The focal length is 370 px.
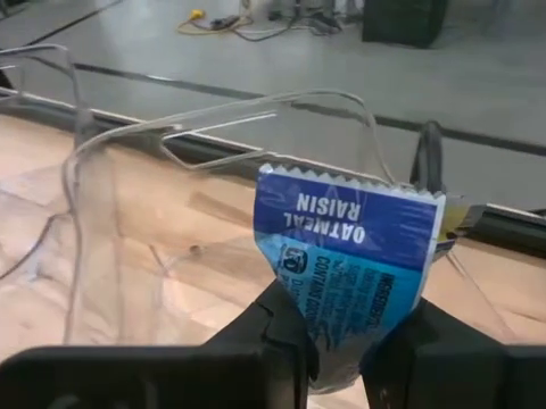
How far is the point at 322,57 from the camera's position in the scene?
256.2cm

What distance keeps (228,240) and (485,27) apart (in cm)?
299.7

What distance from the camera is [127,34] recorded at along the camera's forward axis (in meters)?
3.19

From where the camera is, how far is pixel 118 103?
7.818 ft

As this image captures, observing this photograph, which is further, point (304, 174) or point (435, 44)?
point (435, 44)

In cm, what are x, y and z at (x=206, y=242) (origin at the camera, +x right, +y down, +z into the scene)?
(-5.2, 3.0, 29.4)

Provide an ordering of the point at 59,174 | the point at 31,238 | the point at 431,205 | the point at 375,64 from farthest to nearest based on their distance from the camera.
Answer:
the point at 375,64, the point at 59,174, the point at 31,238, the point at 431,205

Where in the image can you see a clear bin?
(98, 148)

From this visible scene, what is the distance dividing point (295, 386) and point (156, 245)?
0.26m

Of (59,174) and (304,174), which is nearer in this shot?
(304,174)

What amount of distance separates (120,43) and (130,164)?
3.17 metres

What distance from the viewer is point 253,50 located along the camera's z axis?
9.081 ft

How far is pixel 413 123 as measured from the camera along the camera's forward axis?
5.961 feet

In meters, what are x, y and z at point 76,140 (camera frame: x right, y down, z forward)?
(-0.212, -0.070, 0.412)

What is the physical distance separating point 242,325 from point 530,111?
85.97 inches

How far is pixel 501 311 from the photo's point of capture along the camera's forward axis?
0.23 meters

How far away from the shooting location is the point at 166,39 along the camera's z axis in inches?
120.61

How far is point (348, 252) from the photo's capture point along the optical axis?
6.8 centimetres
